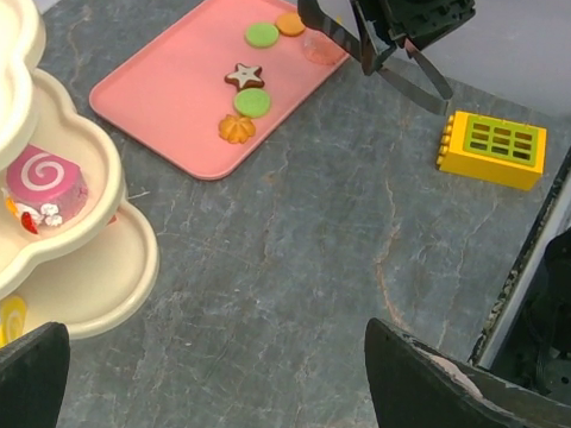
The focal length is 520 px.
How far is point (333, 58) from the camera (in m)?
0.653
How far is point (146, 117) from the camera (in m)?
0.628
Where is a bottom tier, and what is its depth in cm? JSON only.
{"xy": [85, 290], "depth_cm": 51.8}
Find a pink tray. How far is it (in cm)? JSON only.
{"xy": [162, 98], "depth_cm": 64.1}
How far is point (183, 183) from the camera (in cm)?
58.1
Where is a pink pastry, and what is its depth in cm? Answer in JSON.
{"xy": [46, 189], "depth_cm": 38.8}
